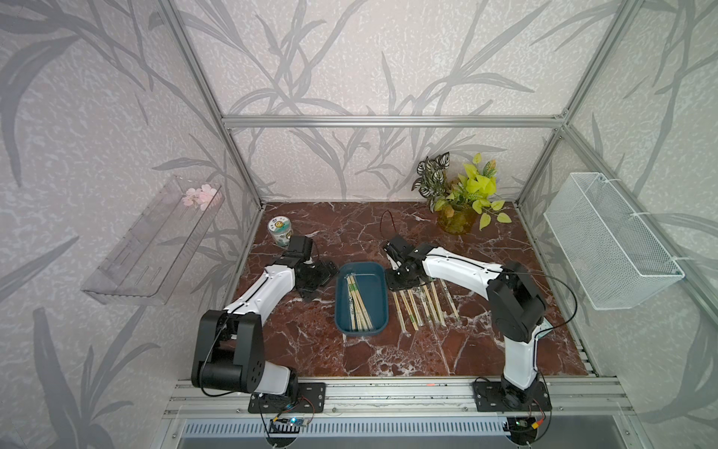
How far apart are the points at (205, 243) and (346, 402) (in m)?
0.67
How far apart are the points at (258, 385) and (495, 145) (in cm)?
106.1
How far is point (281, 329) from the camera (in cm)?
87.3
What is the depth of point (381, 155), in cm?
110.1
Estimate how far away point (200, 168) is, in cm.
88.3
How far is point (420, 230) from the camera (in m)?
1.13
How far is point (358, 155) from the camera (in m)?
1.10
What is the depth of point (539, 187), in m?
1.15
